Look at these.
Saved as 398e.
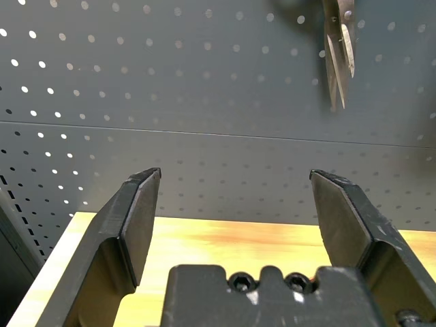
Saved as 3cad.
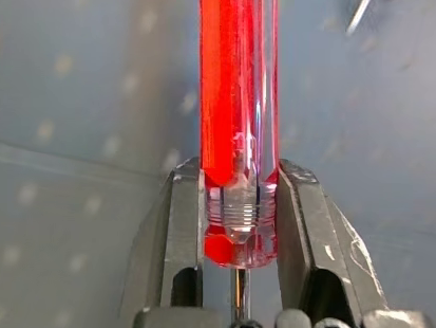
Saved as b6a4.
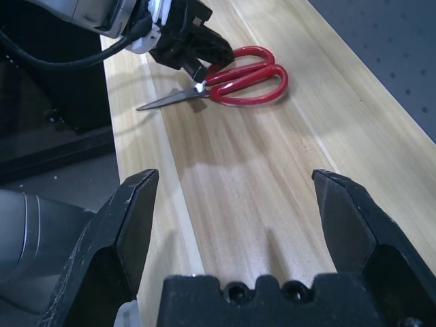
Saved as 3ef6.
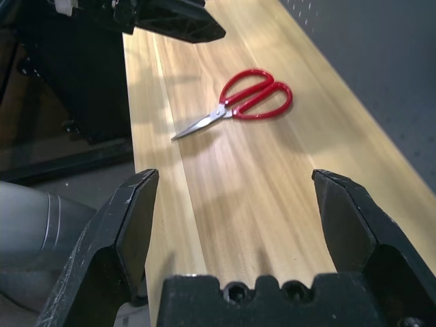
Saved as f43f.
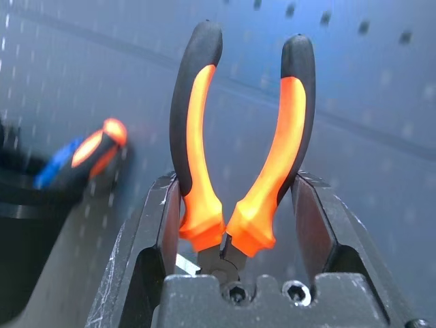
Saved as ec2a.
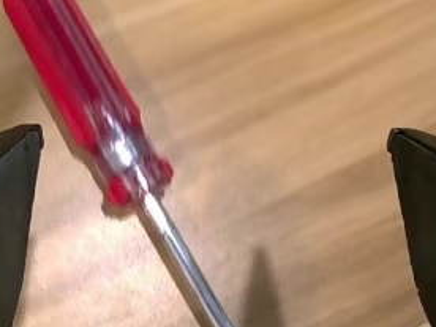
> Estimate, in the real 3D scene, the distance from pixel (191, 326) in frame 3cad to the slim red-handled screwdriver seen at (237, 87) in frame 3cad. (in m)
0.068 m
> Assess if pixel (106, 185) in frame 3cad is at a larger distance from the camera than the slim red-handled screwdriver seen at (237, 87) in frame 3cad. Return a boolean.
True
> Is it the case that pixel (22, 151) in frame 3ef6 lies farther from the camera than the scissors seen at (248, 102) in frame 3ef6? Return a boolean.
True
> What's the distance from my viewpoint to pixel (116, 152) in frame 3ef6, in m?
0.974 m
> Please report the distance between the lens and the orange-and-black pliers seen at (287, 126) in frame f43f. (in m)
0.120 m
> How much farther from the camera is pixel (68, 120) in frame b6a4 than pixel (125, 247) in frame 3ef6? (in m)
0.872 m
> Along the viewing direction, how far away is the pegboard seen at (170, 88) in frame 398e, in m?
0.241 m
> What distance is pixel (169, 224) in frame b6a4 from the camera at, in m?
0.225 m
